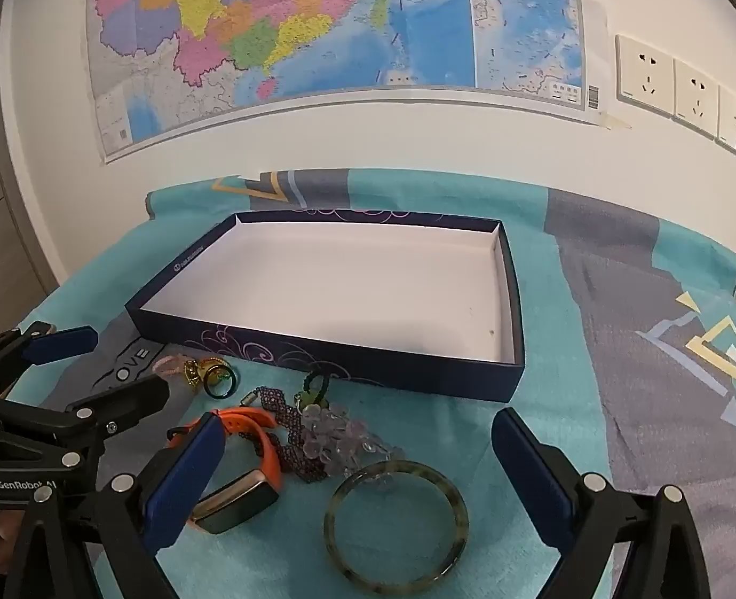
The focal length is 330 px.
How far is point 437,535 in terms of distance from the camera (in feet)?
0.374

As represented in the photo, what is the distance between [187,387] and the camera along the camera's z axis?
0.628 ft

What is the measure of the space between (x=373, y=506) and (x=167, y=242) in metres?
0.440

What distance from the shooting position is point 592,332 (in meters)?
0.203

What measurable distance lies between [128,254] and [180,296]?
0.221 metres

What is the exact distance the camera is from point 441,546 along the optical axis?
109 mm

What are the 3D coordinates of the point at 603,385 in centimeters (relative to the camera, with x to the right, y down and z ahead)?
(15.3, 5.2, 16.6)

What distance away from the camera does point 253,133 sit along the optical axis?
425 mm

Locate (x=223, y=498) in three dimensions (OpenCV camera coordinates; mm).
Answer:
(-62, 85, 111)

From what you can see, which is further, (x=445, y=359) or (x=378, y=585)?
(x=445, y=359)

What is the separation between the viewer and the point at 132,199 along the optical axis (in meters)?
0.579

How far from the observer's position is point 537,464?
0.073m

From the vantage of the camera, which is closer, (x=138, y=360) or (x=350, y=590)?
(x=350, y=590)

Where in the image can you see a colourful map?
(333, 34)

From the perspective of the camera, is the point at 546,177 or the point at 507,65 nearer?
the point at 507,65

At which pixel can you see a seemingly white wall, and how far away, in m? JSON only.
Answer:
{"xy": [408, 135], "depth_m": 0.371}

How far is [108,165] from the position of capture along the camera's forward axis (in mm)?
541

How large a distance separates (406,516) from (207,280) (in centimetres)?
27.3

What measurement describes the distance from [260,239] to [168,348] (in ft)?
0.578
